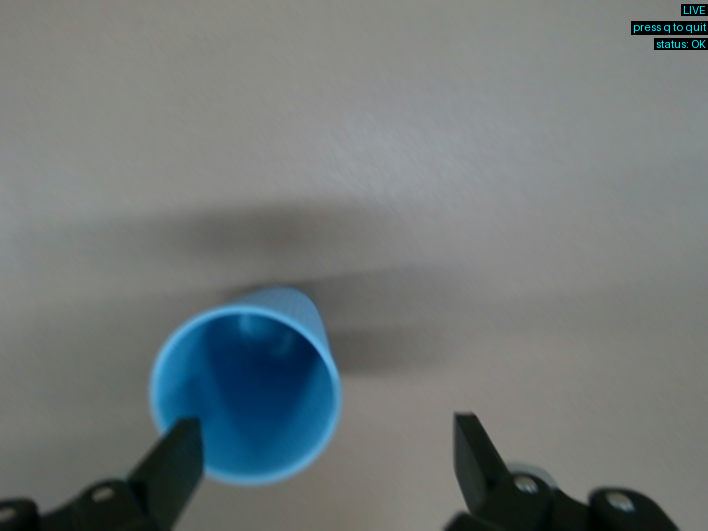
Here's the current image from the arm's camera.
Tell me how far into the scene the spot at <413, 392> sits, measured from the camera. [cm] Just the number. 30.6
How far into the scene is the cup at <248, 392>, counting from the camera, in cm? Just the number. 25.4
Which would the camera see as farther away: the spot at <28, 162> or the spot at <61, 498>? spot at <61, 498>
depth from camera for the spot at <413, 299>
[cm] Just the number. 29.3
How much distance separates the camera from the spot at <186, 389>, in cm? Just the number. 20.9
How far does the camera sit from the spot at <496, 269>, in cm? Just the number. 29.1
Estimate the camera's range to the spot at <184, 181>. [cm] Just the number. 27.5
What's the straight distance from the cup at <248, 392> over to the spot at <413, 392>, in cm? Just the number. 11.8
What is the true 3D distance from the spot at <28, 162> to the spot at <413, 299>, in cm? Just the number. 26.4
